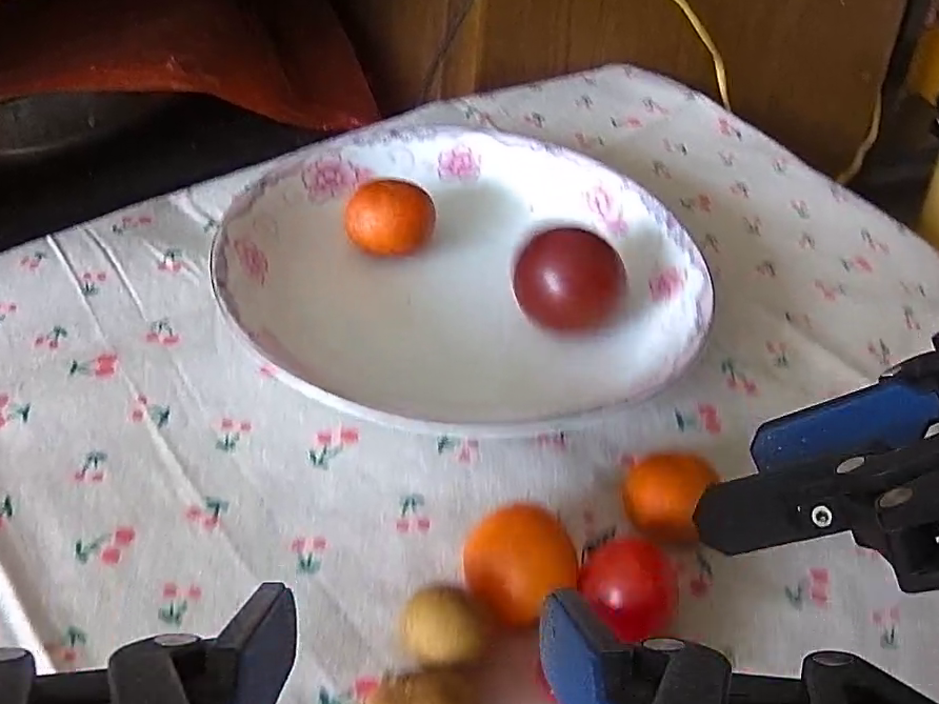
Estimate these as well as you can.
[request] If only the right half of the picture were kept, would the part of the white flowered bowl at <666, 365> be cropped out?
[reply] no
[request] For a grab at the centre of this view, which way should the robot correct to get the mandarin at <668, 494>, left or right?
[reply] right
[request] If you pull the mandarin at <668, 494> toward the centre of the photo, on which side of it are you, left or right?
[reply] left
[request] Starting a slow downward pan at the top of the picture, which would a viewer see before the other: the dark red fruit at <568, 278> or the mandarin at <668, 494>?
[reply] the dark red fruit
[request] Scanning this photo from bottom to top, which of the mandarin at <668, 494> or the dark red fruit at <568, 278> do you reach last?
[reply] the dark red fruit
